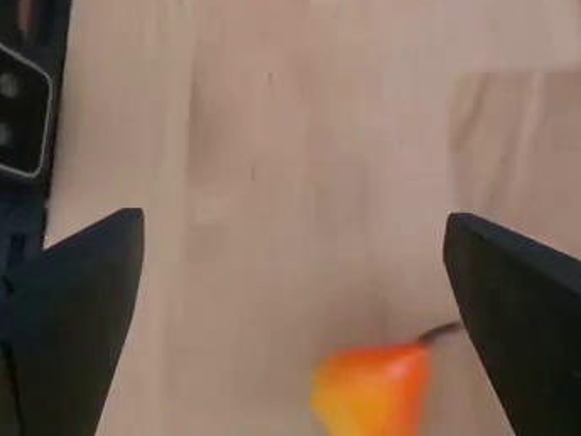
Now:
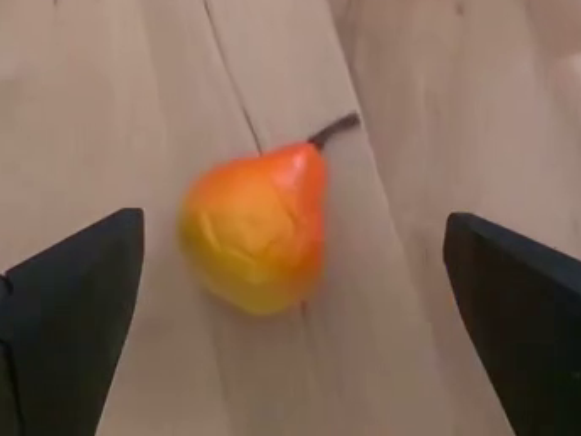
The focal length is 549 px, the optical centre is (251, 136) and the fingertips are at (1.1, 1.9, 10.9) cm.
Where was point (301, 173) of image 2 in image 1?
[405, 375]
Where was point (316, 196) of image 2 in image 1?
[415, 396]
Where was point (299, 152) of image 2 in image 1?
[409, 354]
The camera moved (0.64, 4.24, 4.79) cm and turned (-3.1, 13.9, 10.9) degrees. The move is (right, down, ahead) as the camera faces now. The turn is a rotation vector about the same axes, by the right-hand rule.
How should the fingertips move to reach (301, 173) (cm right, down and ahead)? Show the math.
Same point in image 1: (405, 375)
Lens distortion: small
With the camera's turn undone = (405, 375) rotated by (3.1, -13.9, -10.9) degrees = (304, 312)
Disparity in y = 312 - 173 = 139 px
Pixels from centre = 312 - 136 = 176 px
Depth = (focal length × move down - pixels from centre × move ahead) / disparity = (549 × 4.24 - 176 × 4.79) / 139 = (2327.76 - 843.04) / 139 = 1484.72 / 139 = 10.7 cm
Right of the camera = (x - centre x) × depth / focal length = (301 - 251) × 10.7 / 549 = 1.0 cm
Down from the camera = (y - centre y) × depth / focal length = (173 - 136) × 10.7 / 549 = 0.7 cm
From the fingertips = (right, down, depth) - fingertips = (1.0, 0.7, 10.7) - (1.1, 1.9, 10.9) = (-0.1, -1.2, -0.2) cm
Between the fingers? maybe
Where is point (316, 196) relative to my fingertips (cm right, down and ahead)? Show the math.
Same point in image 1: (415, 396)
Lens distortion: small
With the camera's turn undone = (415, 396) rotated by (3.1, -13.9, -10.9) degrees = (316, 328)
Disparity in y = 328 - 196 = 132 px
Pixels from centre = 328 - 136 = 192 px
Depth = (focal length × move down - pixels from centre × move ahead) / disparity = (549 × 4.24 - 192 × 4.79) / 132 = (2327.76 - 919.68) / 132 = 1408.08 / 132 = 10.7 cm
Right of the camera = (x - centre x) × depth / focal length = (316 - 251) × 10.7 / 549 = 1.3 cm
Down from the camera = (y - centre y) × depth / focal length = (196 - 136) × 10.7 / 549 = 1.2 cm
From the fingertips = (right, down, depth) - fingertips = (1.3, 1.2, 10.7) - (1.1, 1.9, 10.9) = (0.2, -0.7, -0.2) cm
Between the fingers? yes
